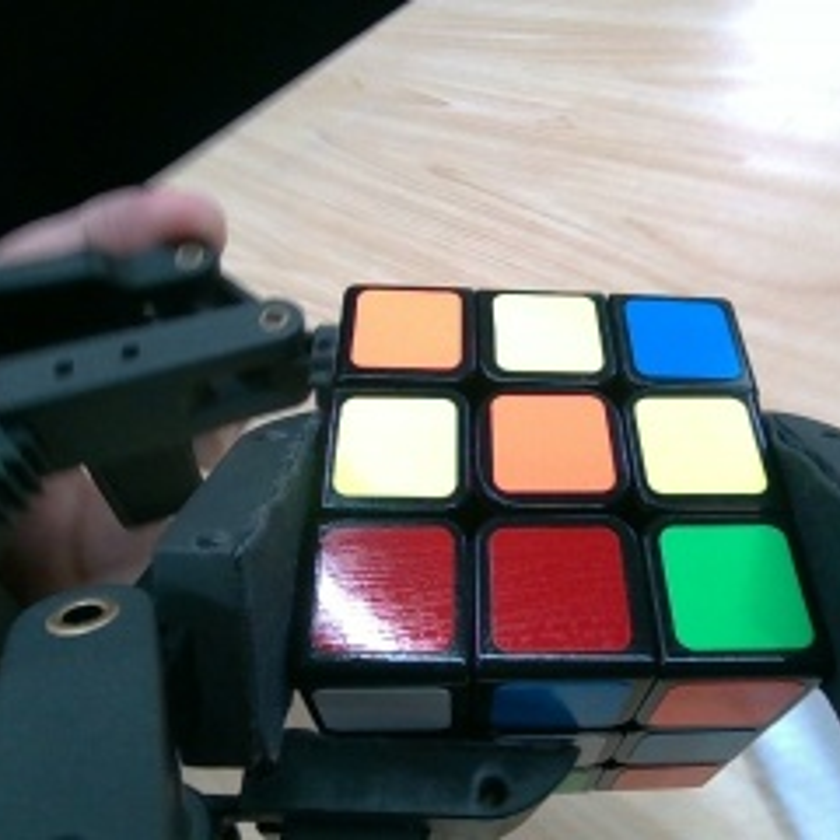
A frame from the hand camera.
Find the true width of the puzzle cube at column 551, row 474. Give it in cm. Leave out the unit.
5.3
